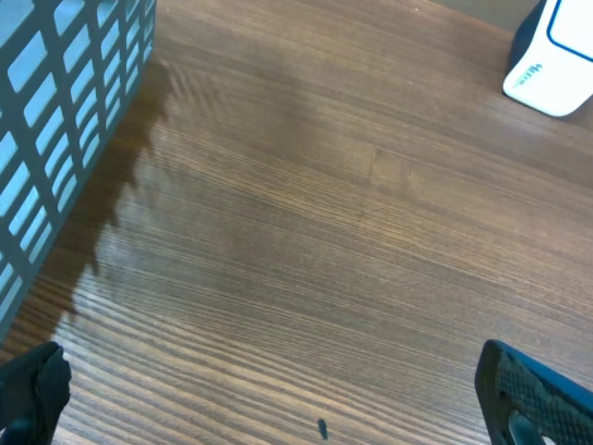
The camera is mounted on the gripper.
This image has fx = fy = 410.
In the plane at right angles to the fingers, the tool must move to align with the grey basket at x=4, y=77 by 99 mm left and 53 mm up.
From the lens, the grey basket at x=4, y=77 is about 150 mm away.
